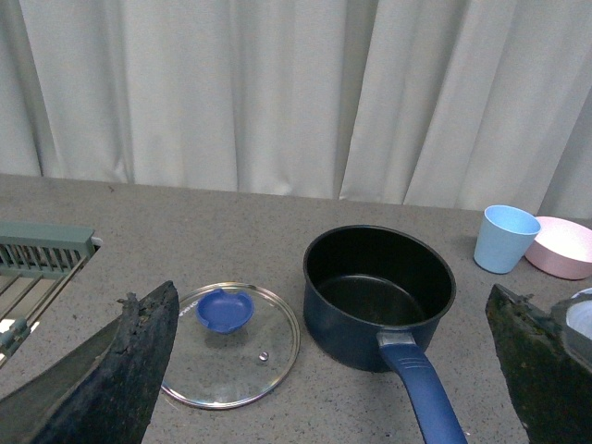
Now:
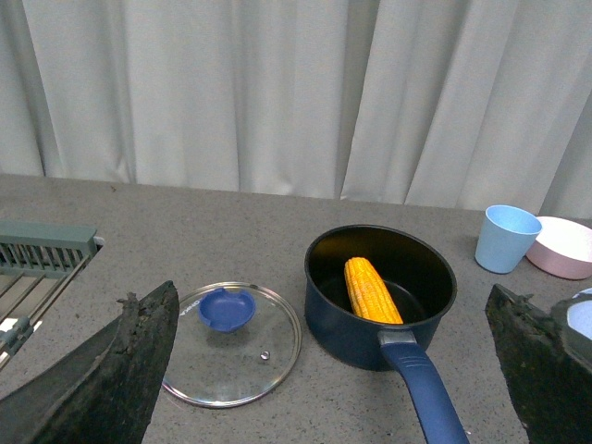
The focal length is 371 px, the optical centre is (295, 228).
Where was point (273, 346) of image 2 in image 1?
[271, 347]
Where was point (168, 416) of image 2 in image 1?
[166, 418]
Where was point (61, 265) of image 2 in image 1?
[58, 265]
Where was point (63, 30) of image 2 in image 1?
[60, 30]
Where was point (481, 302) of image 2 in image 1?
[480, 302]
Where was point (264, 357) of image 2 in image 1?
[262, 358]
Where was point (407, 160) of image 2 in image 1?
[406, 160]
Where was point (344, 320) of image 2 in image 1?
[343, 321]
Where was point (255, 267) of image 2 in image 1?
[254, 268]
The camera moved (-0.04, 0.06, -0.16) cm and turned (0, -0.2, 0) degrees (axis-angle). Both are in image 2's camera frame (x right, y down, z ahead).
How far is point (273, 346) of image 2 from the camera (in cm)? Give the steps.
Same point in image 1: (271, 347)
Lens distortion: small
With the camera's turn undone = (271, 347) rotated by (0, 0.2, 0) degrees = (272, 347)
Shift in x = 272 - 273 = -1 px, too small to triangulate
Estimated depth: about 42.0 cm
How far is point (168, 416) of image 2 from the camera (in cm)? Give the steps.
Same point in image 1: (166, 418)
Lens distortion: small
With the camera's turn undone = (166, 418) rotated by (0, 0.2, 0) degrees = (167, 418)
Shift in y = 418 - 416 = 2 px, too small to triangulate
Estimated depth: about 34.7 cm
